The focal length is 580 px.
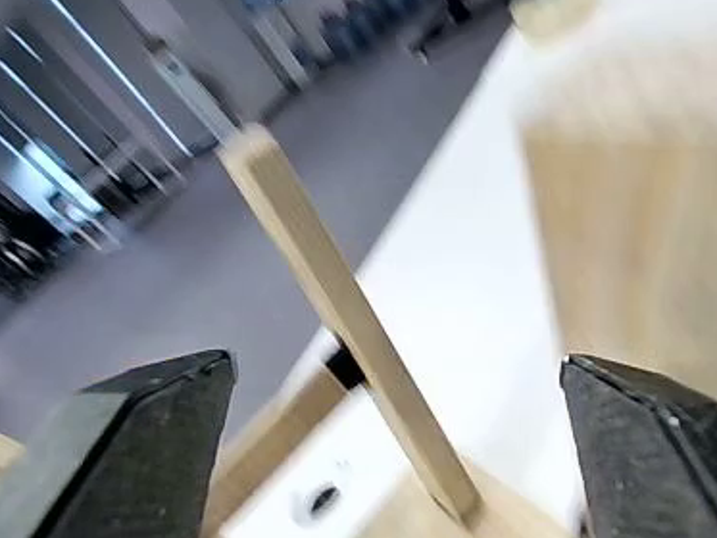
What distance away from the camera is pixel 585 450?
0.09 meters

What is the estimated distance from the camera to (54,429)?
6.8 cm

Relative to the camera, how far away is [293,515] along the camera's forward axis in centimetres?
43.2

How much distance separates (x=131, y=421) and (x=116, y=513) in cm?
1.0

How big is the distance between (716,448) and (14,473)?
74 millimetres

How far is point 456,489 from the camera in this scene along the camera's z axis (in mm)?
305

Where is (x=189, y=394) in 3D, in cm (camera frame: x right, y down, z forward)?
(-2.4, 1.8, 8.4)

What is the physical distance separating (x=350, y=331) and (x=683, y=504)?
19.7 centimetres

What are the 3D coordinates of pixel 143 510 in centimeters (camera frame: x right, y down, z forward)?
(-2.6, 2.9, 6.9)

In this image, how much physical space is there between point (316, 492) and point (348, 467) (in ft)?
0.11

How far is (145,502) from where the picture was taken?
7.0 cm

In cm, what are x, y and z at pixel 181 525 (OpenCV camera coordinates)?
(-2.4, 3.5, 7.9)

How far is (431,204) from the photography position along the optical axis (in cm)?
70.8

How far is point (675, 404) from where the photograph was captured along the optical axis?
64 millimetres

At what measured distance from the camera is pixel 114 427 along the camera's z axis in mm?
67

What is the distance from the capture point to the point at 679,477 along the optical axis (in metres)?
0.06

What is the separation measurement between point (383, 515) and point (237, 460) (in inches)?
5.51
